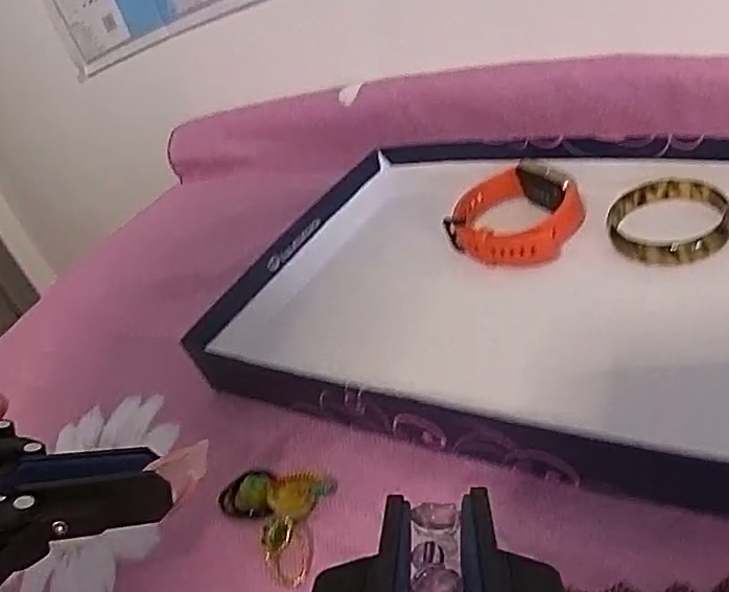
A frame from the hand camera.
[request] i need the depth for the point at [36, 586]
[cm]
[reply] I'd estimate 25.7 cm.
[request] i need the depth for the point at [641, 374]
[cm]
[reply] I'd estimate 22.1 cm.
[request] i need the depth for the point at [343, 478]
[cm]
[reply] I'd estimate 24.0 cm.
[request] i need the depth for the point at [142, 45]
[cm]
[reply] I'd estimate 65.9 cm.
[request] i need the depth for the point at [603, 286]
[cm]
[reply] I'd estimate 26.4 cm.
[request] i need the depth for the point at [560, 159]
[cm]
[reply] I'd estimate 33.2 cm.
